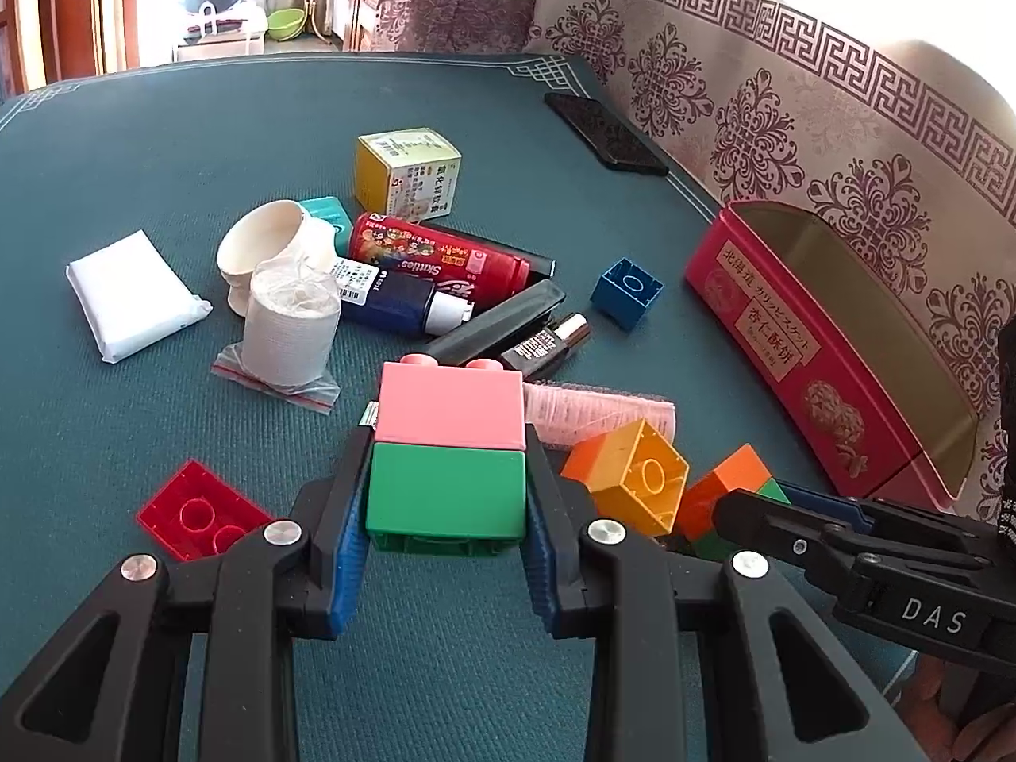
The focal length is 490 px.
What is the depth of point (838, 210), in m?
0.316
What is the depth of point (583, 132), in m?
0.451
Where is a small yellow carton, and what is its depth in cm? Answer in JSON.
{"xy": [404, 170], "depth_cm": 27.0}
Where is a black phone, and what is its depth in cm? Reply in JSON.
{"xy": [615, 144], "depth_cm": 44.5}
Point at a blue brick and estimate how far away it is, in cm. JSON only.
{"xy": [625, 291], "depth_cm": 26.1}
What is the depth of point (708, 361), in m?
0.260
